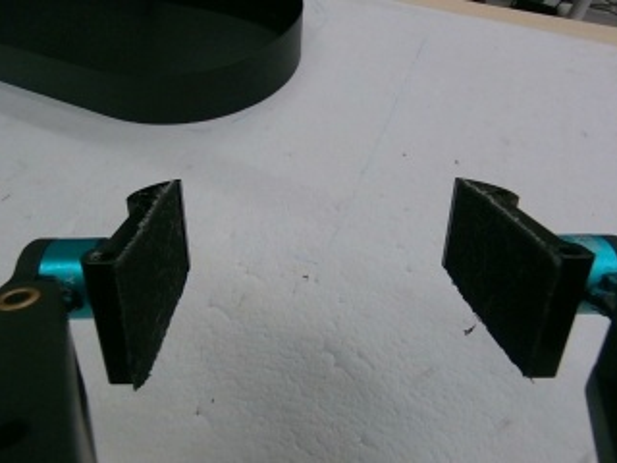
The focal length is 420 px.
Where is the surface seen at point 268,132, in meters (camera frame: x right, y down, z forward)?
(-0.021, -0.053, 0.222)

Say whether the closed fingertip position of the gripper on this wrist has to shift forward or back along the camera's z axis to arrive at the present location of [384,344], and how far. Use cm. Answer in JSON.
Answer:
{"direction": "forward", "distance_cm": 3.7}

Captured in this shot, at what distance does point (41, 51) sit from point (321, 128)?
0.655 ft

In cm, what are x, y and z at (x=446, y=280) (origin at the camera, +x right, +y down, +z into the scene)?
(5.4, 1.9, 16.8)

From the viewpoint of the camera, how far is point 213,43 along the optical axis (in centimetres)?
27.8

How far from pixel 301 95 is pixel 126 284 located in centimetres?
19.6

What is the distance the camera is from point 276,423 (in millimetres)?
131

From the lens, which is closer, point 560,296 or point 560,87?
point 560,296

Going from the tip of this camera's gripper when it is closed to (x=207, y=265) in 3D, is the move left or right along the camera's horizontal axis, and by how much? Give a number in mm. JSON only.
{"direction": "left", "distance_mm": 43}

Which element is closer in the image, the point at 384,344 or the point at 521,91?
the point at 384,344

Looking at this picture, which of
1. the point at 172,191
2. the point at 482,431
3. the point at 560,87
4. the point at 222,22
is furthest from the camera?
the point at 222,22

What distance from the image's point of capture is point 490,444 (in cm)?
13.1

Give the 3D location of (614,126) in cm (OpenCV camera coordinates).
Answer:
(16.4, -5.7, 23.5)

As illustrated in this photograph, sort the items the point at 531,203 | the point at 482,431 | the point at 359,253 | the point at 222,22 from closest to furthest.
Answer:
the point at 482,431
the point at 359,253
the point at 531,203
the point at 222,22

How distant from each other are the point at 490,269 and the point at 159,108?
0.605 feet

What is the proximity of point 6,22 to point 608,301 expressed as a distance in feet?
1.257

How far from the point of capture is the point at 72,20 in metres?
0.294

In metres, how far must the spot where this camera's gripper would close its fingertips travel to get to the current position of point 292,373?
0.051

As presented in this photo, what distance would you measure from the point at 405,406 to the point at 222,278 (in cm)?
8.0

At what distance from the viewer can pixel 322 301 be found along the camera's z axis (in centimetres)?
15.9

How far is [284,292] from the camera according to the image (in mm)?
161

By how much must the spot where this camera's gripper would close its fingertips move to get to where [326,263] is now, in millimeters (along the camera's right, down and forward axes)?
(5, 6, 58)

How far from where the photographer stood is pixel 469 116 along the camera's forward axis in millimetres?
237

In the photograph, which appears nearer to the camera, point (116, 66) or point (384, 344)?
point (384, 344)

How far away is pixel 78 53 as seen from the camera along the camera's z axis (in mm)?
265

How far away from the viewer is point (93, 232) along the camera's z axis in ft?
0.573

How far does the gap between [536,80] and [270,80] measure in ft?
0.533
